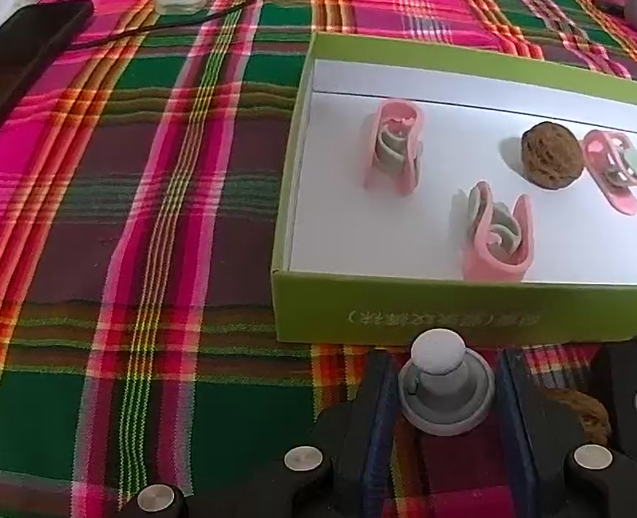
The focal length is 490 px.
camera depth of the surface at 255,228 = 18.7 centimetres.
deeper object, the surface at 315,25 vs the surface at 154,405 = The surface at 315,25.
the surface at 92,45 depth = 27.9 centimetres.
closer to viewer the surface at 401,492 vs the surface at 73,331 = The surface at 401,492.
